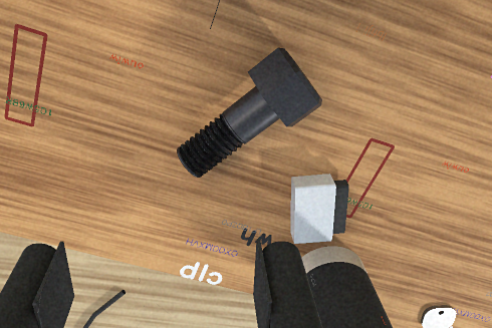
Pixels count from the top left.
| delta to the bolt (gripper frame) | Right by 3.6 cm, then up by 1.4 cm, then forward by 9.5 cm. |
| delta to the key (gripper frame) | Right by 17.5 cm, then down by 14.7 cm, then forward by 12.1 cm. |
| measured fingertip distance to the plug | 14.0 cm. |
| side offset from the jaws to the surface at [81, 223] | Left by 5.9 cm. |
